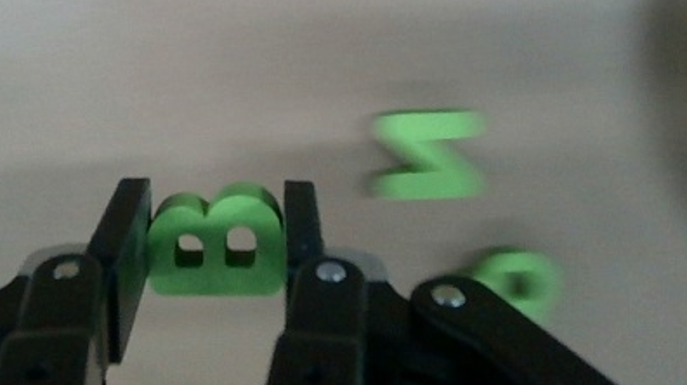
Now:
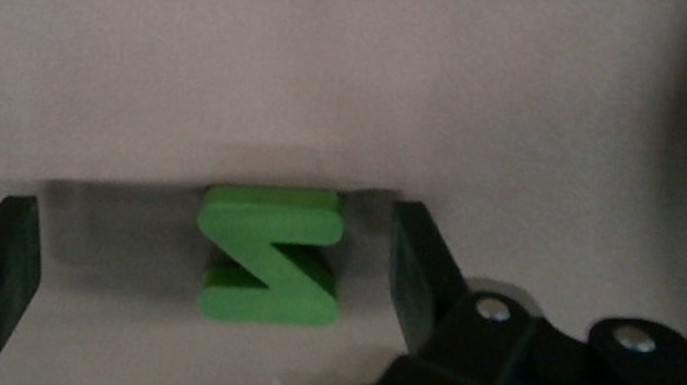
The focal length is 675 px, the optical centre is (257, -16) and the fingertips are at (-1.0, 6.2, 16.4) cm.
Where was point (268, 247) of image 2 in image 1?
[437, 140]
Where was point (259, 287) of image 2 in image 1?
[430, 170]
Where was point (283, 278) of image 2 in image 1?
[448, 161]
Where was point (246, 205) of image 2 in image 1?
[418, 115]
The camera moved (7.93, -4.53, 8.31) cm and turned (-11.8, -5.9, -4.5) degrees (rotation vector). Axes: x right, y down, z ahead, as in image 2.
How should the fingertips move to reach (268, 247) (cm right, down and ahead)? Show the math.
Match in image 1: (437, 140)
Lens distortion: small
Without the rotation = (437, 140) rotated by (11.8, 5.9, 4.5) degrees = (500, 17)
Parallax in x = 500 − 268 = 232 px
Pixels from centre = 500 − 257 = 243 px
Depth = (focal length × move right − pixels from centre × move ahead) / parallax = (675 × 7.93 − 243 × 8.31) / 232 = (5352.75 − 2019.33) / 232 = 3333.42 / 232 = 14.4 cm
Right of the camera = (x − centre x) × depth / focal length = (268 − 257) × 14.4 / 675 = 0.2 cm
Down from the camera = (y − centre y) × depth / focal length = (247 − (-16)) × 14.4 / 675 = 5.6 cm
From the fingertips = (right, down, depth) − fingertips = (0.2, 5.6, 14.4) − (-1.0, 6.2, 16.4) = (1.2, -0.6, -2.0) cm
Would the fingertips close on that exact spot? yes
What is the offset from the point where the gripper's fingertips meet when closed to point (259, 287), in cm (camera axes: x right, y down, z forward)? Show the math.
Match in image 1: (430, 170)
Lens distortion: small
Without the rotation = (430, 170) rotated by (11.8, 5.9, 4.5) degrees = (489, 45)
Parallax in y = 45 − 287 = -242 px
Pixels from centre = 45 − (-16) = 61 px
Depth = (focal length × move down − pixels from centre × move ahead) / parallax = (675 × (-4.53) − 61 × 8.31) / (-242) = (-3057.75 − 506.91) / (-242) = -3564.66 / (-242) = 14.7 cm
Right of the camera = (x − centre x) × depth / focal length = (259 − 257) × 14.7 / 675 = 0.0 cm
Down from the camera = (y − centre y) × depth / focal length = (287 − (-16)) × 14.7 / 675 = 6.6 cm
From the fingertips = (right, down, depth) − fingertips = (0.0, 6.6, 14.7) − (-1.0, 6.2, 16.4) = (1.0, 0.4, -1.7) cm
Would the fingertips close on that exact spot? yes
